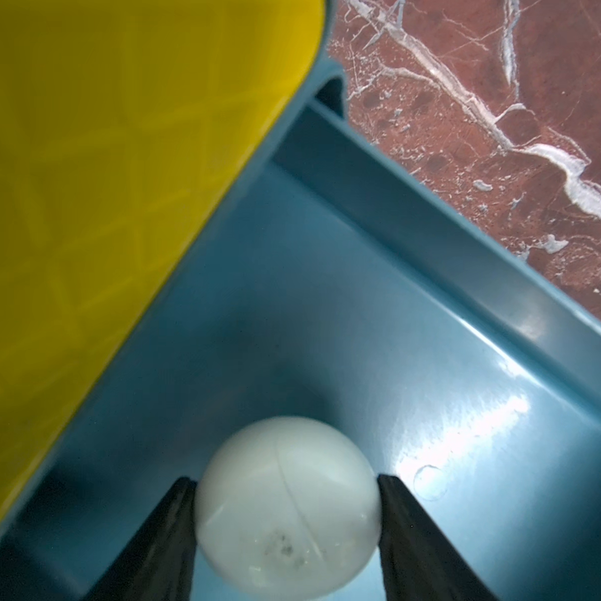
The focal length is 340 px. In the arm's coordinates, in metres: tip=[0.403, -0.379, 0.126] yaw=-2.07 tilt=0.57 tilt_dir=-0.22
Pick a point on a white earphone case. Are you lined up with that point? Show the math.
White earphone case: at (287, 516)
Spot straight below the gripper: (286, 489)
Gap right in the image ~ 0.001 m
Gap up in the image ~ 0.000 m
Image right, in the arm's axes = (cos(yaw), sin(yaw)) = (cos(-2.07), sin(-2.07)) = (-0.479, -0.878)
Image up, in the arm's axes = (-sin(yaw), cos(yaw)) = (0.878, -0.479)
Move = gap right * image right + gap up * image up = 0.001 * (-0.479, -0.878) + 0.000 * (0.878, -0.479) = (0.000, -0.001) m
Goal = tip + move = (0.403, -0.379) + (0.000, -0.001) = (0.403, -0.380) m
Length of the move = sqrt(0.000**2 + (-0.001)**2) = 0.001 m
Lined up (within 0.02 m)? 0.001 < 0.02, so yes
